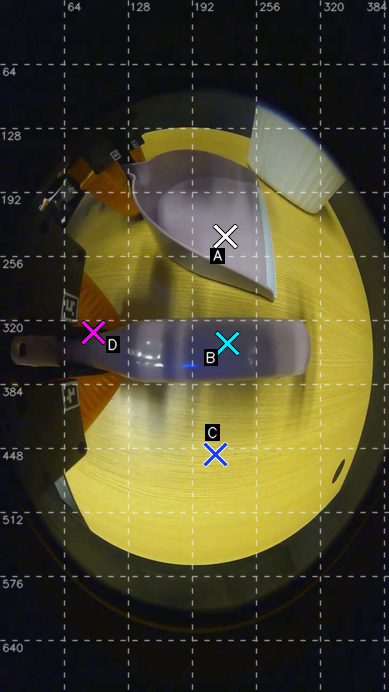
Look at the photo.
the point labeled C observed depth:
134 mm
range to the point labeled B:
86 mm
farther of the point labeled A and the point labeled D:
the point labeled A
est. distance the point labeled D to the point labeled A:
155 mm
